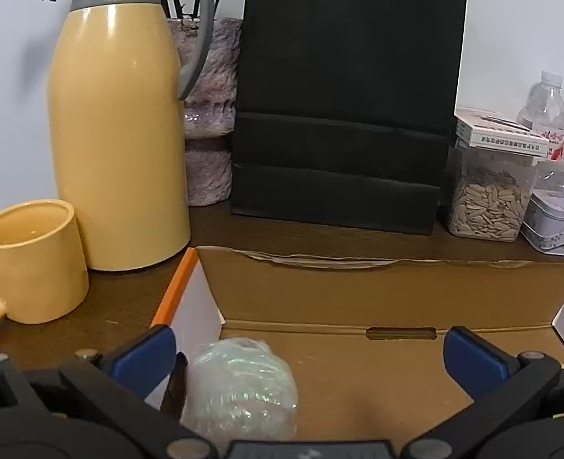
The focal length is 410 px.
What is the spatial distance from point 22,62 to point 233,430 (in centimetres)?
73.2

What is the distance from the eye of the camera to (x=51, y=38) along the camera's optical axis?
0.572 m

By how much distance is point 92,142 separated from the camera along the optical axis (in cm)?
33.1

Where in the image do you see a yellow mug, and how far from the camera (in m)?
(28, 264), 0.281 m

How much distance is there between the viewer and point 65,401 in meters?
0.084

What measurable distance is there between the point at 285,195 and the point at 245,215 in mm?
57

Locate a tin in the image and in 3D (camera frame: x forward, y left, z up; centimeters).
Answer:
(561,222), at (43.1, -35.0, 0.9)

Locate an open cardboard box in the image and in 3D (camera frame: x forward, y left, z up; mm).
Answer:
(387,285), at (299, -79, -42)

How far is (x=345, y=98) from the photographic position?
17.59 inches

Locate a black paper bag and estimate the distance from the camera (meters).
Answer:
[342, 91], 0.444 meters

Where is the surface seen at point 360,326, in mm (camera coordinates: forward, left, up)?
(315, -61, -77)

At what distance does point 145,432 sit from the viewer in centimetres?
6.6

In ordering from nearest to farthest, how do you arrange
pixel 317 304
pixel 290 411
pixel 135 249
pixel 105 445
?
1. pixel 105 445
2. pixel 290 411
3. pixel 317 304
4. pixel 135 249

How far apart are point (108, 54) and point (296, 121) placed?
0.757 ft

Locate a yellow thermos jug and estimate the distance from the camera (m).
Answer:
(116, 120), 0.330 m

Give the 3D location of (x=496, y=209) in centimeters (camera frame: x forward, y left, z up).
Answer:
(45.6, -26.2, 2.5)

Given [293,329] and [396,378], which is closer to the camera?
[396,378]

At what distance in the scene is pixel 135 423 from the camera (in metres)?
0.068

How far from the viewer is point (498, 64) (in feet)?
1.607

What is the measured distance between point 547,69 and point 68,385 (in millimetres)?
644

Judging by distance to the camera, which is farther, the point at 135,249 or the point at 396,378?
the point at 135,249

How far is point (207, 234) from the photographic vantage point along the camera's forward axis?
1.531ft
